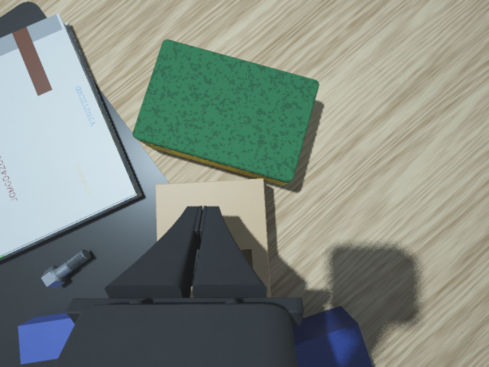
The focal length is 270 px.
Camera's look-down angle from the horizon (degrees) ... 85 deg
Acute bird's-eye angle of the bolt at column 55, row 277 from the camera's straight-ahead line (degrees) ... 56 deg
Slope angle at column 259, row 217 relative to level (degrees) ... 0 deg
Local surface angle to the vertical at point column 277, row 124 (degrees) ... 90 deg
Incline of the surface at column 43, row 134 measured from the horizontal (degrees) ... 0 deg
